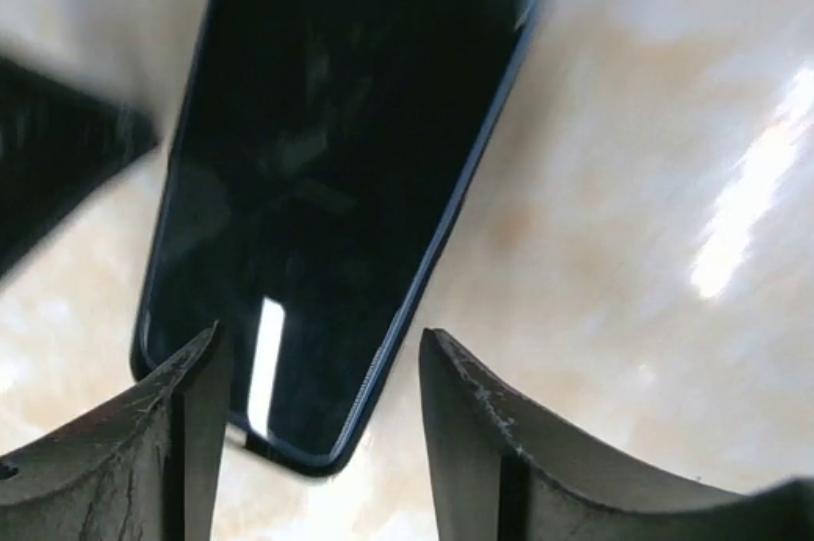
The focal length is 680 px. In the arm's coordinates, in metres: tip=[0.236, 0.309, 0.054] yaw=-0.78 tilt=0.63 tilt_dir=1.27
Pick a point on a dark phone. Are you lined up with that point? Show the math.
Dark phone: at (337, 152)
Spot straight below the gripper: (373, 282)
Gap right in the image ≈ -0.010 m
Gap up in the image ≈ 0.035 m
Image right, in the arm's axes = (cos(yaw), sin(yaw)) = (cos(-0.78), sin(-0.78)) = (0.711, -0.703)
Image up, in the arm's axes = (-sin(yaw), cos(yaw)) = (0.703, 0.711)
Move = gap right × image right + gap up × image up = -0.010 × (0.711, -0.703) + 0.035 × (0.703, 0.711) = (0.017, 0.032) m
Goal = tip + move = (0.236, 0.309) + (0.017, 0.032) = (0.253, 0.341) m
Length of the move = √(0.017² + 0.032²) = 0.036 m
Lined up (within 0.02 m)? 0.036 ≥ 0.02, so no
